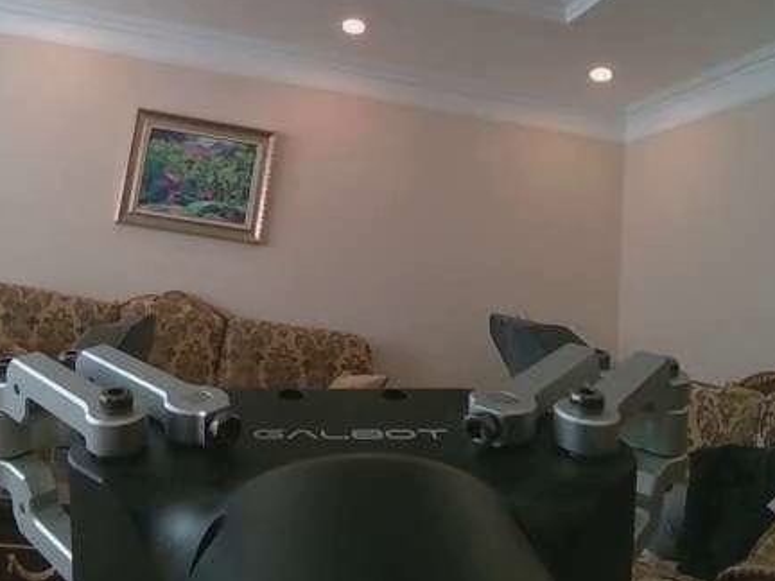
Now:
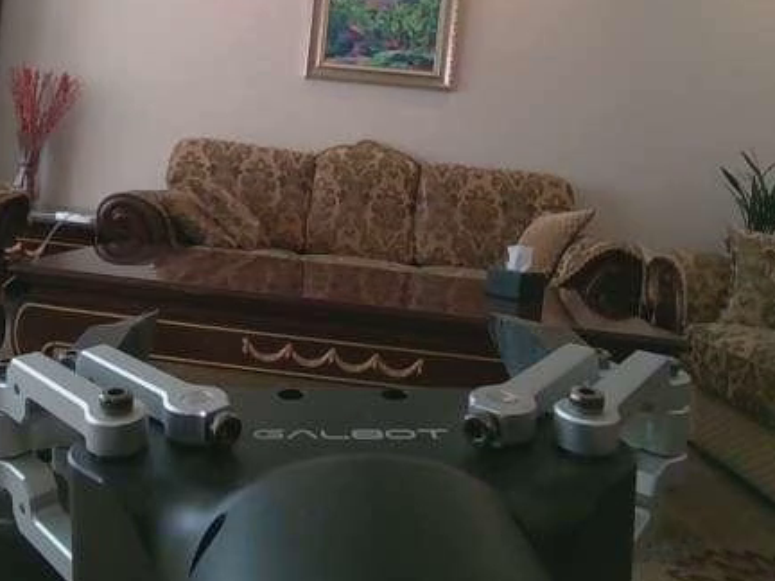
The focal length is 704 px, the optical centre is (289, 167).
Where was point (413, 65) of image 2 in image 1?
[226, 217]
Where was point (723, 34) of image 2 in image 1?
[502, 207]
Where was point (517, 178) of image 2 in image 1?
[320, 336]
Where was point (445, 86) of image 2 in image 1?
[255, 240]
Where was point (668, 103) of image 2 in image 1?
[456, 266]
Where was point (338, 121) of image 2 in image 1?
[146, 269]
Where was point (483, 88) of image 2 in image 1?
[292, 244]
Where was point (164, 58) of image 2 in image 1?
out of view
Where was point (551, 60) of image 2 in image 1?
[355, 221]
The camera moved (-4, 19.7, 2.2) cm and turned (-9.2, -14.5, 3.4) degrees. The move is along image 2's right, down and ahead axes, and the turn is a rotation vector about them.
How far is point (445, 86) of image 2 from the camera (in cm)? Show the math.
Match in image 1: (255, 240)
Lens distortion: small
Corrected for the turn = (255, 240) rotated by (9.2, 14.5, -3.4) degrees = (436, 123)
Disparity in y = 123 - 86 = 37 px
Pixels from centre = 123 - 167 = -44 px
Depth = (focal length * move down - pixels from centre * move ahead) / disparity = (704 * 19.7 - (-44) * 2.2) / 37 = (13868.8 - (-96.8)) / 37 = 13965.6 / 37 = 377.4 cm
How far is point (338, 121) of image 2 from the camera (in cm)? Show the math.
Match in image 1: (146, 269)
Lens distortion: small
Corrected for the turn = (146, 269) rotated by (9.2, 14.5, -3.4) degrees = (330, 157)
Disparity in y = 157 - 121 = 36 px
Pixels from centre = 157 - 167 = -10 px
Depth = (focal length * move down - pixels from centre * move ahead) / disparity = (704 * 19.7 - (-10) * 2.2) / 36 = (13868.8 - (-22)) / 36 = 13890.8 / 36 = 385.9 cm
